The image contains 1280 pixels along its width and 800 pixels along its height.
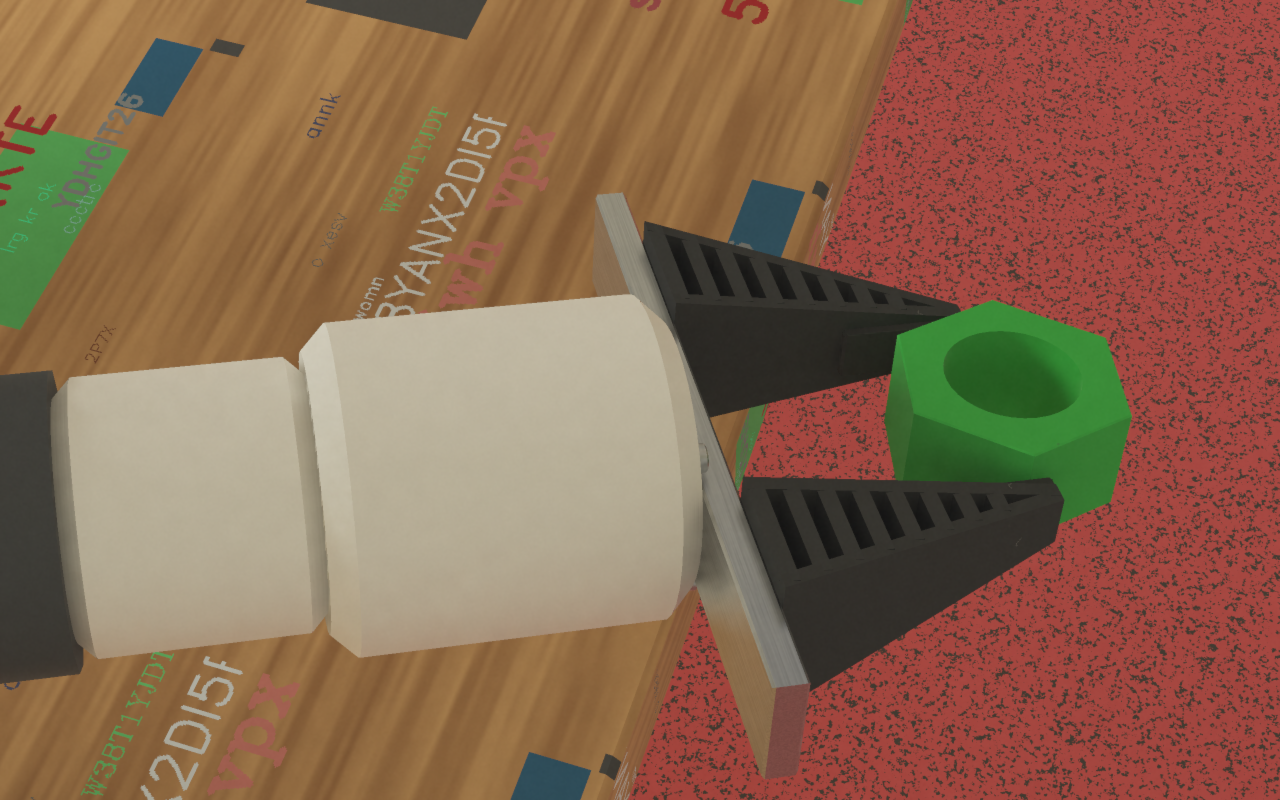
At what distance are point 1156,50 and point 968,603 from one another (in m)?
0.46

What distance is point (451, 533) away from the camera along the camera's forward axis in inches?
13.49

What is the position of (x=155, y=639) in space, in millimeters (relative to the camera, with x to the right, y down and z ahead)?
(-78, 39, 349)

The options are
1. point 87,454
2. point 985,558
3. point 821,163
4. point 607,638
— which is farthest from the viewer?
point 821,163

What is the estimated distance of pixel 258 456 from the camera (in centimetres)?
34.2

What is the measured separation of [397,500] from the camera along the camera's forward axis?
34.0 centimetres

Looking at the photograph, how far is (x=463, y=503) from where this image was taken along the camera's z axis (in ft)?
1.12

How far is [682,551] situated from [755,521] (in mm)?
14

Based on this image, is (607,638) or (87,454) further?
(607,638)

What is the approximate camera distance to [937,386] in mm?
380

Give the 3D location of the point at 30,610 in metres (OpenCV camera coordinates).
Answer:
(-0.095, 0.033, 0.335)

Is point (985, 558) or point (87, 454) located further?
point (985, 558)

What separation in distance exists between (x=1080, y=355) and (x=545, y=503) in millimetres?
107

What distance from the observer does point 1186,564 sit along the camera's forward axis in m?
1.23

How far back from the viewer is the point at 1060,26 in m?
1.48

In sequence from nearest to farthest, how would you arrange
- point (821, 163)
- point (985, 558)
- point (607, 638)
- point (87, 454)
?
point (87, 454) → point (985, 558) → point (607, 638) → point (821, 163)

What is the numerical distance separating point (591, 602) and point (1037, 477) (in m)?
0.08

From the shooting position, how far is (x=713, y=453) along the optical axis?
0.36 metres

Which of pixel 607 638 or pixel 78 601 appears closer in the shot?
pixel 78 601

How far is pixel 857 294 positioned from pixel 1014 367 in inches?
1.26

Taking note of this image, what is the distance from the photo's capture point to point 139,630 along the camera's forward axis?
1.133ft

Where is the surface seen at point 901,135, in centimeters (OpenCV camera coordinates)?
(17.2, -17.4, 142.3)

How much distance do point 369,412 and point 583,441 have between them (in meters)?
0.03
